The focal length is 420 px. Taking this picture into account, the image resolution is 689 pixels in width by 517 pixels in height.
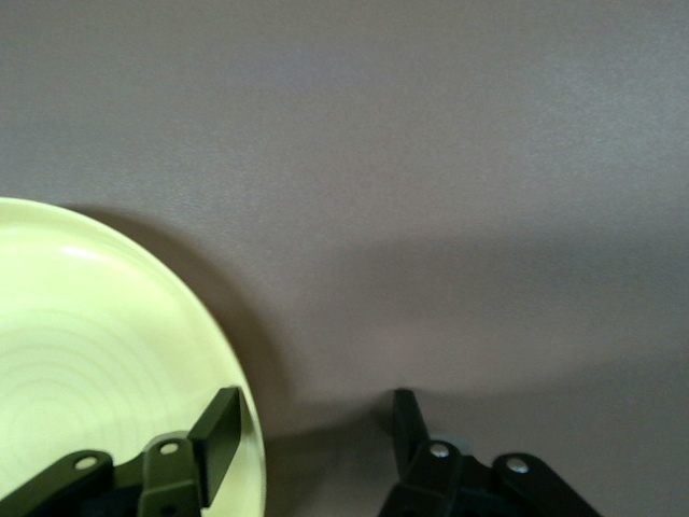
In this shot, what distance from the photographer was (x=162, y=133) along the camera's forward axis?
152mm

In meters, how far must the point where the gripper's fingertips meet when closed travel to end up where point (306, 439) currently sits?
0.012

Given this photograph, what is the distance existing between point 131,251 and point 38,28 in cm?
9.3

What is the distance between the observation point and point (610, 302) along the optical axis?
14.5 cm

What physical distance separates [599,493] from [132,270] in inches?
7.28

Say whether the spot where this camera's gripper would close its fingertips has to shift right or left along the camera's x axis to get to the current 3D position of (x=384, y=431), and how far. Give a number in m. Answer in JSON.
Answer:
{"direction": "right", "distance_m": 0.025}

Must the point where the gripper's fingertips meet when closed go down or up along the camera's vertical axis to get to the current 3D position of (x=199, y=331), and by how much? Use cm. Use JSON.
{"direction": "up", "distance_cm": 3.5}

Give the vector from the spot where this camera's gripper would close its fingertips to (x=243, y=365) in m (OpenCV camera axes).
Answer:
(-0.028, -0.020, -0.008)

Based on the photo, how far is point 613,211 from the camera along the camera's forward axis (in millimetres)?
143

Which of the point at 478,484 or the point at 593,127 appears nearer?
the point at 478,484

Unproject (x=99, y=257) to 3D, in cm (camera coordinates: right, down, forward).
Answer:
(-8.8, -0.1, 14.7)

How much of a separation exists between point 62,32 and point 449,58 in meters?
0.142

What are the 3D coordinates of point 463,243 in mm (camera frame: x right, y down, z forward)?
(41, -6, 147)

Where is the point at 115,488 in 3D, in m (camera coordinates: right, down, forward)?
(-0.059, 0.058, 0.105)

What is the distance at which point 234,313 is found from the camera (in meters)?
0.155

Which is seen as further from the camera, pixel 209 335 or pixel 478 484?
pixel 209 335

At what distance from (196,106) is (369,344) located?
0.352 ft

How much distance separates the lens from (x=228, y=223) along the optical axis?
153 millimetres

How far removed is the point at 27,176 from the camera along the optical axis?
0.514 ft

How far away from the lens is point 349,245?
15.0 centimetres

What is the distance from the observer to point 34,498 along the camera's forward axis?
0.095 metres

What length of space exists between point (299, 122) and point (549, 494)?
133 mm

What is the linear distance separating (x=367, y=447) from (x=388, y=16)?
155mm

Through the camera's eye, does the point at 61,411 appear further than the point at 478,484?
Yes

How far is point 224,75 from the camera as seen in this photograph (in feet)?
0.491
